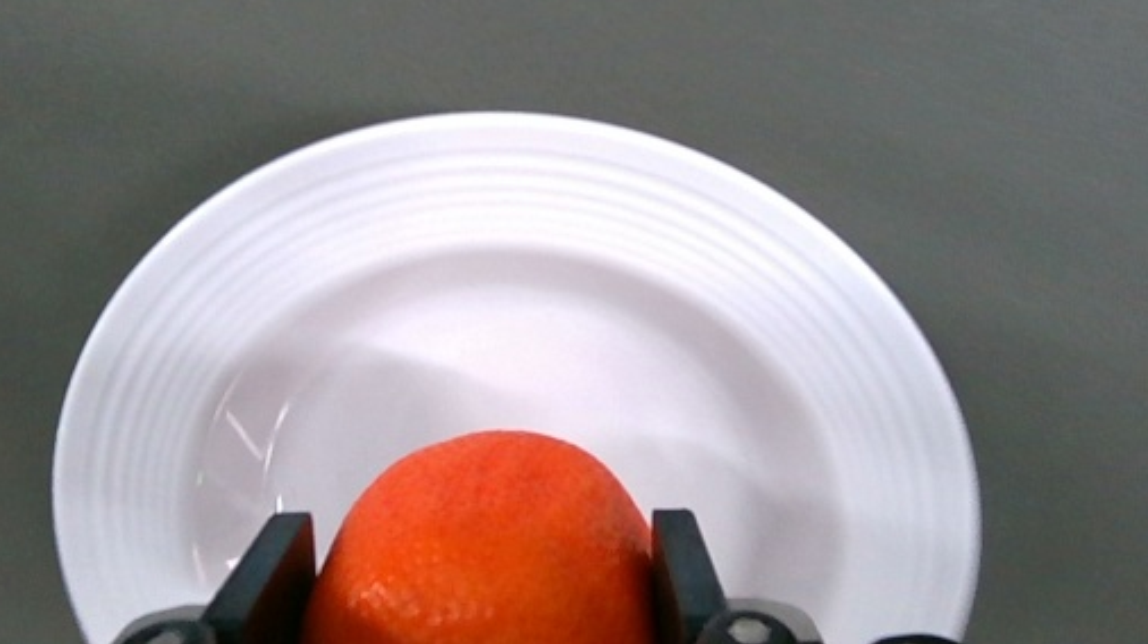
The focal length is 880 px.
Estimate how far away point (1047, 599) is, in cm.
24.6
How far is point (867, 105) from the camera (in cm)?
20.9
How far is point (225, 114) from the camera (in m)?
0.216
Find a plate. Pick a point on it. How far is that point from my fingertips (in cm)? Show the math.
Where the fingertips would meet: at (484, 589), depth ~ 16.4 cm
Plate: at (414, 282), depth ~ 20.7 cm
Ahead = object depth - fingertip depth = 20.7 - 16.4 = 4.3 cm
Right of the fingertips ~ -1.9 cm
Down from the fingertips ~ -5.6 cm
Straight-line distance = sqrt(ahead**2 + right**2 + down**2) = sqrt(4.3**2 + (-1.9)**2 + (-5.6)**2) = 7.3 cm
